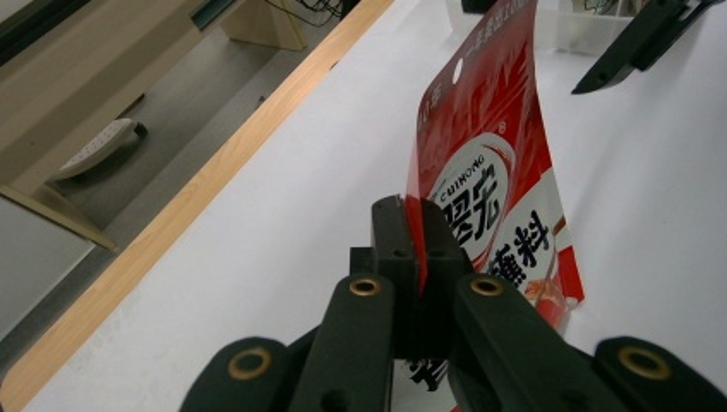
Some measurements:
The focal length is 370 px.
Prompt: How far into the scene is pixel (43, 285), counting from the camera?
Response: Roughly 122.0 centimetres from the viewpoint.

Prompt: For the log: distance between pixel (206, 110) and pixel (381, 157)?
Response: Just about 155.0 centimetres.

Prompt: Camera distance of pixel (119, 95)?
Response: It's about 123.1 centimetres away.

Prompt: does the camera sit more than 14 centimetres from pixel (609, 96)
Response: yes

